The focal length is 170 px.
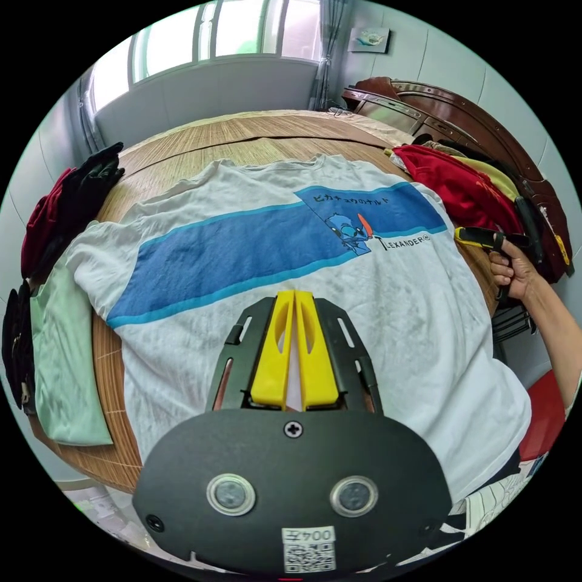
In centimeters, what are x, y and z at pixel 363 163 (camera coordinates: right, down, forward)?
(23.6, -45.0, 45.1)

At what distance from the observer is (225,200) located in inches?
11.51

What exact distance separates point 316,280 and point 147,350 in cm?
23.9

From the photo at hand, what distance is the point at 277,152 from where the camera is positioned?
1.392 ft

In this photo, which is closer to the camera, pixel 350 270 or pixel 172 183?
pixel 350 270

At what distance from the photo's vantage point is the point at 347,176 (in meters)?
0.381

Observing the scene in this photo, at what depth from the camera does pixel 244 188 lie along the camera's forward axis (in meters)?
0.315

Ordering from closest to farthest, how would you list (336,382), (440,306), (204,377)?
1. (336,382)
2. (204,377)
3. (440,306)

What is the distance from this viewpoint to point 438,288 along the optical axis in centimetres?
21.6

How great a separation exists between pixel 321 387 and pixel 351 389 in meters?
0.013

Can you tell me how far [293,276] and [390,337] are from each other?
145 millimetres

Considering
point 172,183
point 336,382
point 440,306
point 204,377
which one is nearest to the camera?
point 336,382

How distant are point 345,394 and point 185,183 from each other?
1.591 ft

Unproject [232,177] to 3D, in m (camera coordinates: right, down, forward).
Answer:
(-0.147, -0.281, 0.335)

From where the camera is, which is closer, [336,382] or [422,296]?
[336,382]

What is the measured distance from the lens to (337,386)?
0.066m

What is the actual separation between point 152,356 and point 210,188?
34.8cm

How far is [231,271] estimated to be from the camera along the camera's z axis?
0.219 m

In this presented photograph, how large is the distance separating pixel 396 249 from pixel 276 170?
0.339 meters

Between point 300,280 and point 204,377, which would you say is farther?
point 300,280

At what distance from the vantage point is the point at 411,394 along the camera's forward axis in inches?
6.10

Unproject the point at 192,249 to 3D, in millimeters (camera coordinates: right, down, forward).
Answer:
(-155, -71, 229)

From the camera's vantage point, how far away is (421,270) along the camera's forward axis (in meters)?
0.229
